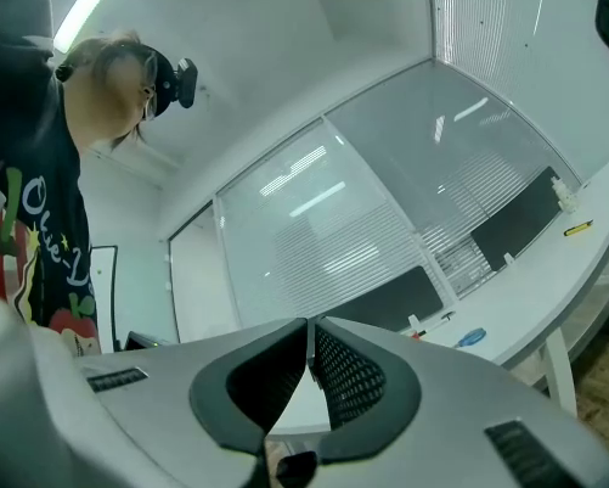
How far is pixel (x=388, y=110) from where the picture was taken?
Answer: 42.8 inches
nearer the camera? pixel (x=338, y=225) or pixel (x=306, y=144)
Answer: pixel (x=338, y=225)
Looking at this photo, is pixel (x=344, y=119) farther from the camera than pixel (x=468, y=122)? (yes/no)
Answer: yes
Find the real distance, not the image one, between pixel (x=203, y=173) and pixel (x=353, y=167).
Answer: 66.3 inches
